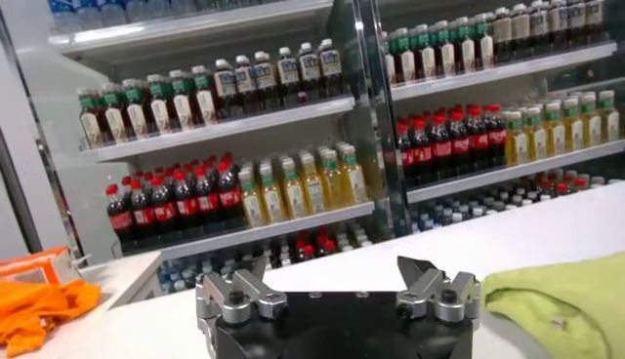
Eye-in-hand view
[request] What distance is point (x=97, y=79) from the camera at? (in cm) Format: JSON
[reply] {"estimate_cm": 116.8}
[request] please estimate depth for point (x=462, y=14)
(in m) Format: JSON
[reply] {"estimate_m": 1.380}
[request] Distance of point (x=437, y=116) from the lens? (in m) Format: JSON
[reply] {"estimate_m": 1.129}
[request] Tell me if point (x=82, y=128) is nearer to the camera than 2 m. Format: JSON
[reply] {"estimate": true}
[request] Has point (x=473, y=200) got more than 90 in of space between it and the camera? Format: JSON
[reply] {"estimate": false}
